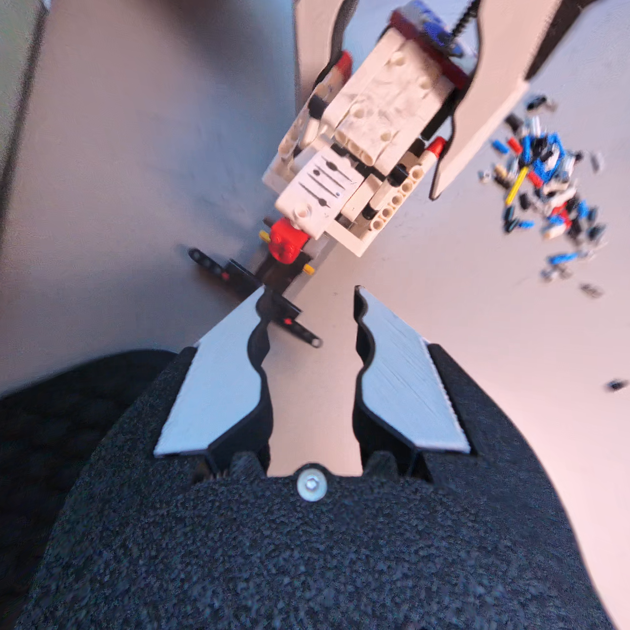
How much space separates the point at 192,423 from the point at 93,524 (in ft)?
0.077

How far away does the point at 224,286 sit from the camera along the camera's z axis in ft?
0.597

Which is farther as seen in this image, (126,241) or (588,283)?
(588,283)

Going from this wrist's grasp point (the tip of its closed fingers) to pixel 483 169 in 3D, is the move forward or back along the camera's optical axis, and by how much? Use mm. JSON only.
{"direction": "forward", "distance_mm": 80}

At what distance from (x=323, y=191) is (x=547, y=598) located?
5.34 inches

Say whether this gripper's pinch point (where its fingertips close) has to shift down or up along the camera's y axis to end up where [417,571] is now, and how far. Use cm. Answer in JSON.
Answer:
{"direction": "down", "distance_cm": 5.5}

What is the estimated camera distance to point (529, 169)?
0.781ft

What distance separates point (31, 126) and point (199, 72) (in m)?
0.117

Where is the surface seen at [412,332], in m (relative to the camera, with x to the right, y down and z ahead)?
(0.037, 0.007, 0.100)

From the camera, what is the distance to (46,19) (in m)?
0.182

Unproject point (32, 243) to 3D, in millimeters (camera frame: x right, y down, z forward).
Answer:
(-176, -44, 165)

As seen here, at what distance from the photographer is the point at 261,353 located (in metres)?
0.102

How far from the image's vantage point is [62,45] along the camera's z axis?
18.1 cm

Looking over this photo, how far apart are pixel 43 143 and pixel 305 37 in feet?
0.590

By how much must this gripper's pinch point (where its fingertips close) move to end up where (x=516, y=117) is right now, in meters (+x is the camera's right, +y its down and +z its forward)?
(0.182, -0.164, 0.086)

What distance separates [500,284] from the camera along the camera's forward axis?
0.220 m

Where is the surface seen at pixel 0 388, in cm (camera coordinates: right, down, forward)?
(-18.2, 4.2, 15.3)

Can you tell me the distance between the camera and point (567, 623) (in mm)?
37

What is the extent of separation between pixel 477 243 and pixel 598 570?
265mm

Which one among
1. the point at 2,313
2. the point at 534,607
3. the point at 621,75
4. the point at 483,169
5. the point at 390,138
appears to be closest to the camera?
the point at 534,607

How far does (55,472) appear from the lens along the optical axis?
13.6cm

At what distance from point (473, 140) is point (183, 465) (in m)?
0.176

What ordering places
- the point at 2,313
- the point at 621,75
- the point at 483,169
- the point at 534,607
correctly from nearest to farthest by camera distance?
the point at 534,607 → the point at 2,313 → the point at 483,169 → the point at 621,75

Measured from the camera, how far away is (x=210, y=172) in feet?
0.622

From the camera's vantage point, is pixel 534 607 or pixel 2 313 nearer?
pixel 534 607

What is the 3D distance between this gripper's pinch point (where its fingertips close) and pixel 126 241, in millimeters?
131

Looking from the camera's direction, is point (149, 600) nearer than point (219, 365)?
Yes
